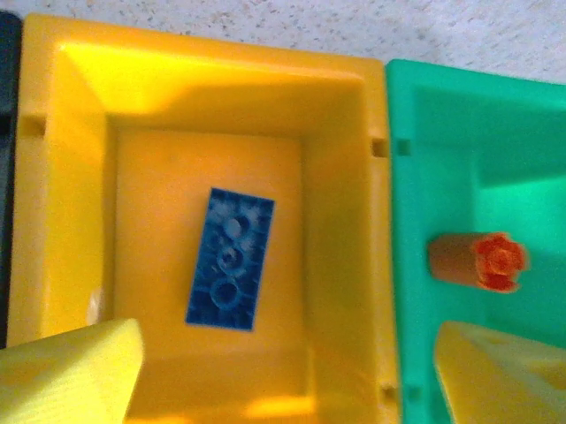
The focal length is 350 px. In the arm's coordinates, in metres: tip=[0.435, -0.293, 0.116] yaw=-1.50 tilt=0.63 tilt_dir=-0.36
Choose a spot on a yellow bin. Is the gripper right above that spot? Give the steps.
Yellow bin: pixel (53, 177)
Spot straight below the gripper: (244, 298)
Gap right in the image ≈ -0.066 m
Gap up in the image ≈ 0.046 m
Image right, in the arm's axes = (cos(yaw), sin(yaw)) = (cos(-1.50), sin(-1.50)) = (0.071, -0.997)
Image up, in the arm's axes = (-sin(yaw), cos(yaw)) = (0.997, 0.071)
Move = gap right * image right + gap up * image up = -0.066 * (0.071, -0.997) + 0.046 * (0.997, 0.071) = (0.041, 0.069) m
Target = tip + move = (0.435, -0.293) + (0.041, 0.069) = (0.476, -0.224) m
Length of the move = sqrt(0.041^2 + 0.069^2) = 0.080 m
Lined up (within 0.02 m)? 0.080 >= 0.02, so no
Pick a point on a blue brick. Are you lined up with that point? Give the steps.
Blue brick: pixel (230, 259)
Spot straight below the gripper: (244, 298)
Gap right in the image ≈ -0.007 m
Gap up in the image ≈ 0.019 m
Image right, in the arm's axes = (cos(yaw), sin(yaw)) = (cos(-1.50), sin(-1.50)) = (0.071, -0.997)
Image up, in the arm's axes = (-sin(yaw), cos(yaw)) = (0.997, 0.071)
Move = gap right * image right + gap up * image up = -0.007 * (0.071, -0.997) + 0.019 * (0.997, 0.071) = (0.018, 0.008) m
Target = tip + move = (0.435, -0.293) + (0.018, 0.008) = (0.453, -0.285) m
Length of the move = sqrt(0.018^2 + 0.008^2) = 0.01970 m
Lined up (within 0.02 m)? 0.01970 < 0.02, so yes
